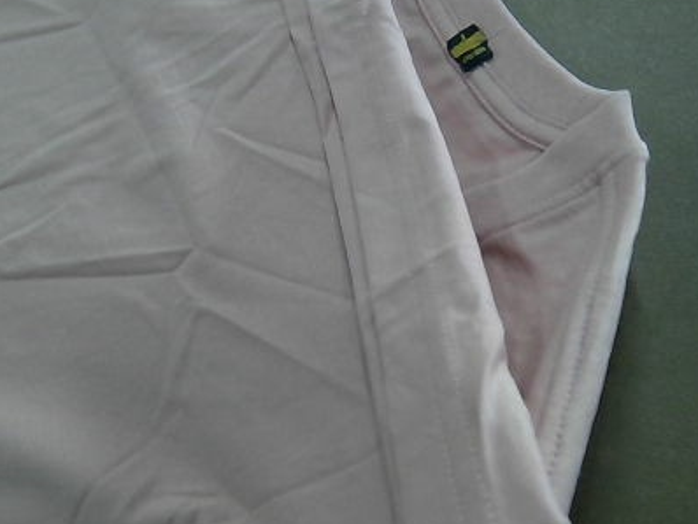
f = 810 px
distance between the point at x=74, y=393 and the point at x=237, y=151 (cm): 9.6
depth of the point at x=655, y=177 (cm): 24.4
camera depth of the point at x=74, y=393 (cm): 26.4
